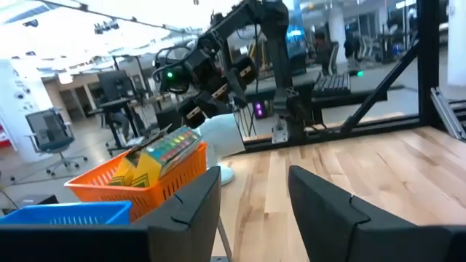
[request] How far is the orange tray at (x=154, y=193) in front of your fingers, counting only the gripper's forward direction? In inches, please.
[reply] 4
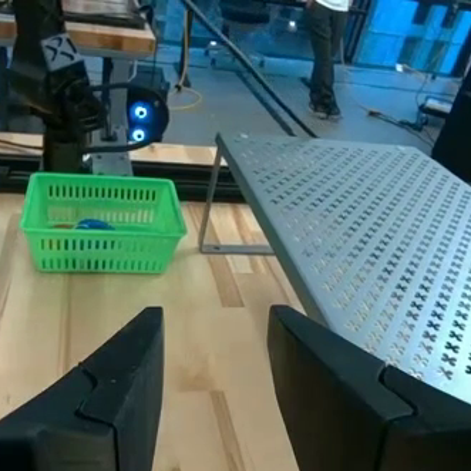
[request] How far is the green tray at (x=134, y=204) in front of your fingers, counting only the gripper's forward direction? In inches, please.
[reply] 16
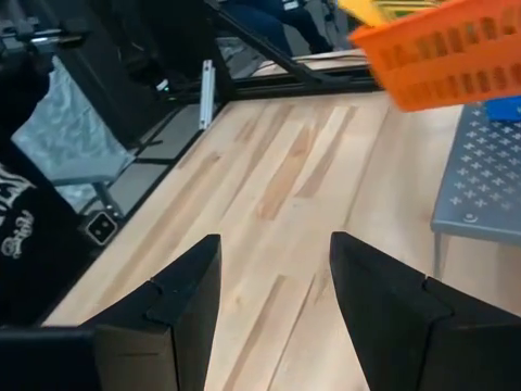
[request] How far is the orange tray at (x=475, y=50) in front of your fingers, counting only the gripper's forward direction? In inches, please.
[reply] 3
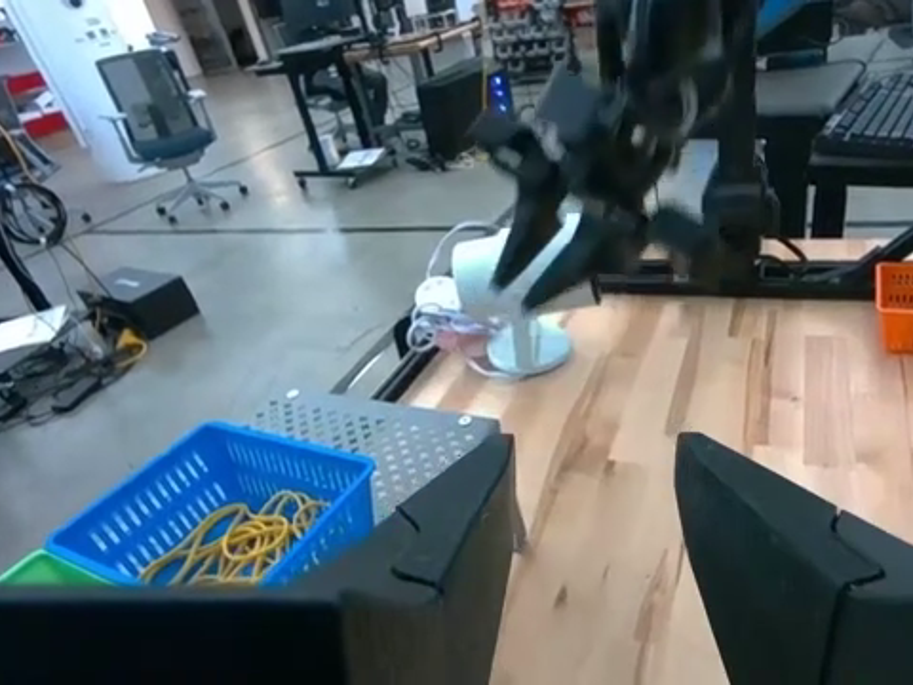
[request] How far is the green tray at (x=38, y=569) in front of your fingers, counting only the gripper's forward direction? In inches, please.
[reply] 7
